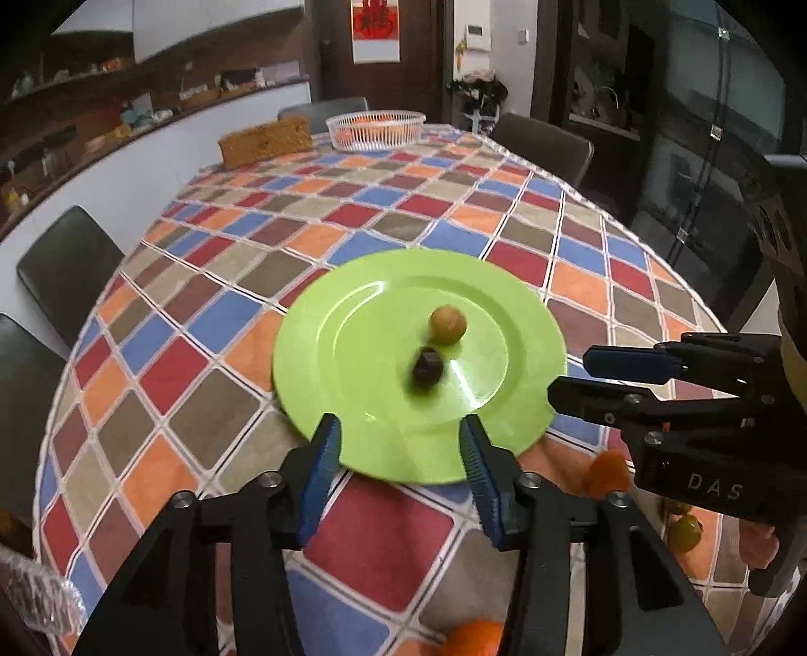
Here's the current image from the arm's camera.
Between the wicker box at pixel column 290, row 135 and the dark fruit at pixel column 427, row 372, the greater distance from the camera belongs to the wicker box.
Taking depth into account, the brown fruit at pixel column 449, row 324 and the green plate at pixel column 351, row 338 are 7.7 centimetres apart.
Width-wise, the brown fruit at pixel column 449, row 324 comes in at 2.7 centimetres.
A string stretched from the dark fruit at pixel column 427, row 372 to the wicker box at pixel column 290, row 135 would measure 78.7 centimetres.
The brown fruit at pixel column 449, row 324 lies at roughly 22.1 centimetres from the camera.
